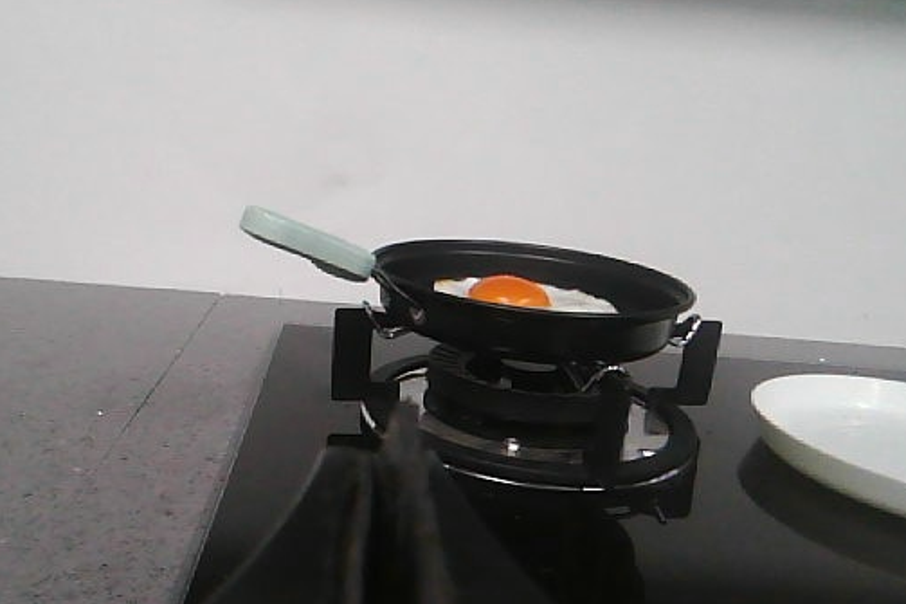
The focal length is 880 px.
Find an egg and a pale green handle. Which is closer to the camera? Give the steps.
Egg: at (516, 291), depth ≈ 45.6 cm
Pale green handle: at (339, 258), depth ≈ 37.7 cm
Compare the depths: 37.7 < 45.6
Closer to the camera: pale green handle
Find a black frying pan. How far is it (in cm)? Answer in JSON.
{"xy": [647, 296], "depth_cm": 47.2}
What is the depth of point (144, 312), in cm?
67.0
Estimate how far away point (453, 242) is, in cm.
53.3
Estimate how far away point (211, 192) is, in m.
0.727
